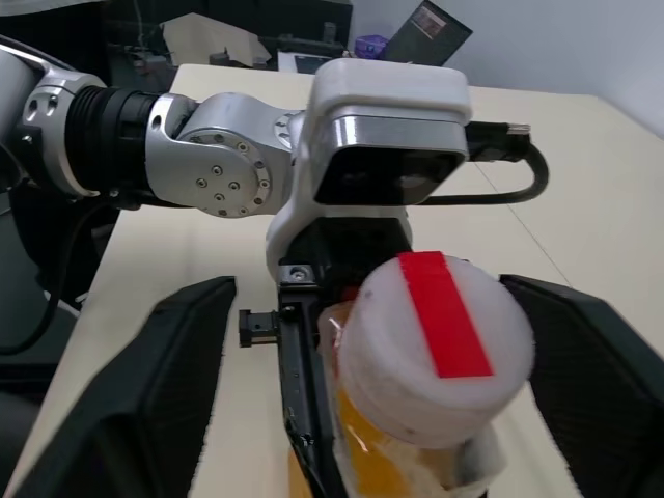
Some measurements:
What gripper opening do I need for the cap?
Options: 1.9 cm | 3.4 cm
3.4 cm
